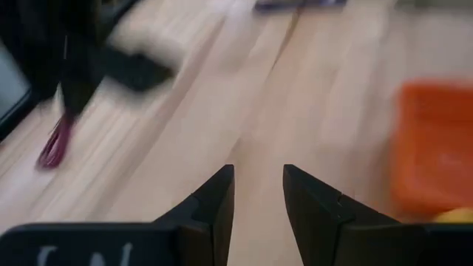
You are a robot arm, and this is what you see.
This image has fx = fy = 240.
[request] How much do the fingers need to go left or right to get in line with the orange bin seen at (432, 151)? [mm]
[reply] right 189
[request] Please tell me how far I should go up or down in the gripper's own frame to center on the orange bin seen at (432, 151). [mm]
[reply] down 44
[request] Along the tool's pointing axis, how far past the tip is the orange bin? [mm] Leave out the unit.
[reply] 128
